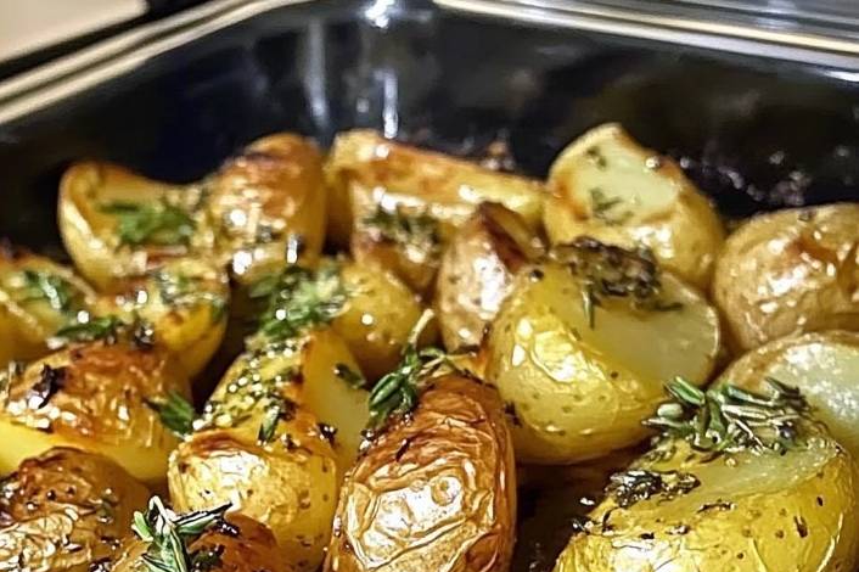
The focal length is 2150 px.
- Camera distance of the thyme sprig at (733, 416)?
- Looks like 37 centimeters.
